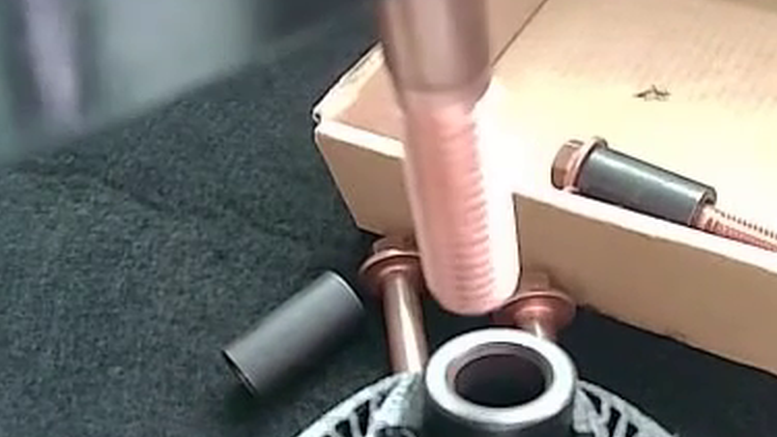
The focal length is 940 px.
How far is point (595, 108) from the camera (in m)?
0.307
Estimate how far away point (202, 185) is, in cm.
30.8
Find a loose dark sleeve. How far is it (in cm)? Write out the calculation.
Pixel: (295, 336)
Edge pixels: (241, 379), (355, 290)
Size in the image = sqrt((355 - 241)^2 + (379 - 290)^2) = 145 px
True size: about 3.8 cm
Distance from the camera = focal length * true size / size in the image = 940 * 3.8 / 145 = 24.6 cm
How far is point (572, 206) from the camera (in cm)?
22.6
